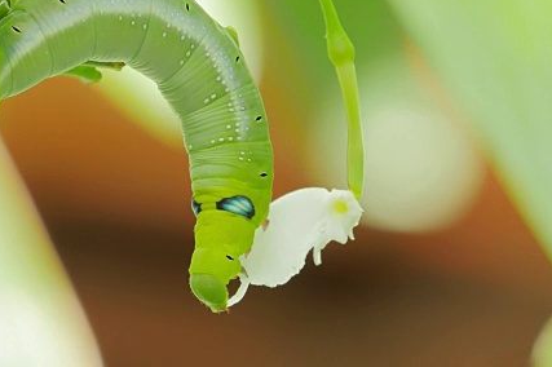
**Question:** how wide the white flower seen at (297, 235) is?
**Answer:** About 1.0 cm.

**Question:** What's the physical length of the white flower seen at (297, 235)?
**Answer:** It's 2.1 cm long.

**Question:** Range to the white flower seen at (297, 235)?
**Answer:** 18.1 cm from the camera.

